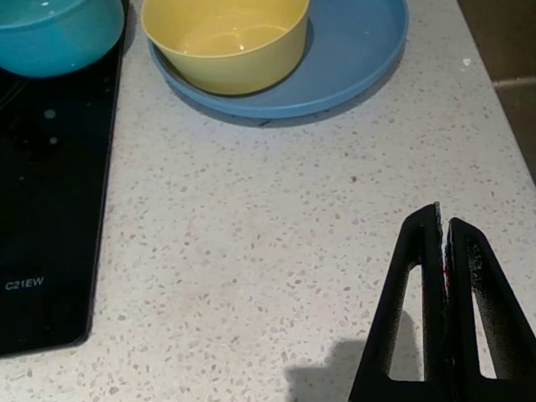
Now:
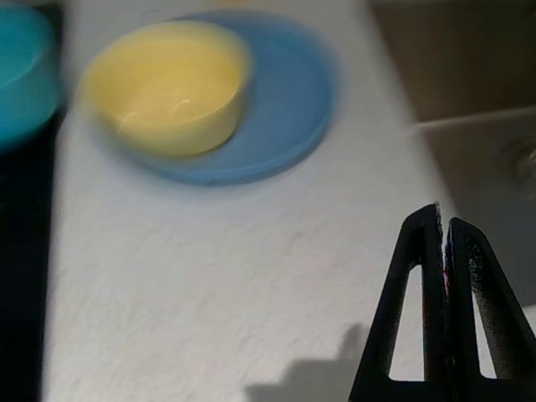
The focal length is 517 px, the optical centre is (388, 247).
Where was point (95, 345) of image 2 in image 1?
[141, 282]
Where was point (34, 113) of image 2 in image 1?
[94, 45]
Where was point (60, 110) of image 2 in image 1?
[121, 43]
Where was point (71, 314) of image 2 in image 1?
[118, 249]
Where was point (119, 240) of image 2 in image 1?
[170, 177]
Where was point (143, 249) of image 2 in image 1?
[194, 187]
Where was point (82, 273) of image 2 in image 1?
[131, 208]
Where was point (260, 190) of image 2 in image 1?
[317, 131]
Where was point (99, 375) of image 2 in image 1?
[143, 312]
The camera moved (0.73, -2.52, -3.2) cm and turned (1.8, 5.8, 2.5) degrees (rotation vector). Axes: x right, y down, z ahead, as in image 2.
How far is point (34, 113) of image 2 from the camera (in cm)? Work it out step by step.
Match in image 1: (94, 45)
Lens distortion: too large to triangulate
Depth ≈ 38.7 cm
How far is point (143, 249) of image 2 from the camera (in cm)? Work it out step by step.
Match in image 1: (194, 187)
Lens distortion: small
With the camera's turn undone = (194, 187) rotated by (-1.8, -5.8, -2.5) degrees = (130, 211)
Shift in y = 211 - 249 = -38 px
Pixels from centre = 211 - 247 = -36 px
Depth = (focal length · move down - pixels from centre · move ahead) / shift = (517 · (-2.52) - (-36) · (-3.2)) / (-38) = (-1302.84 - 115.2) / (-38) = -1418.04 / (-38) = 37.3 cm
